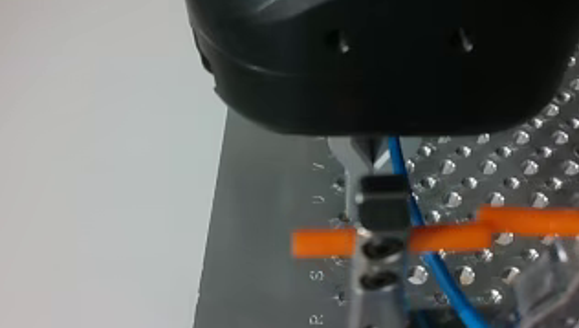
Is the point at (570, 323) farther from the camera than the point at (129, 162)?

No

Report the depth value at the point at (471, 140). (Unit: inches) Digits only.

11.0

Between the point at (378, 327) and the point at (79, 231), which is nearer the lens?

point at (378, 327)

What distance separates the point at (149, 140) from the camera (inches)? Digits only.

12.2

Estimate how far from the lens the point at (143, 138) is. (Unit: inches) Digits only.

12.2

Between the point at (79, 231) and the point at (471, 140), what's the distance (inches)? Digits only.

7.8

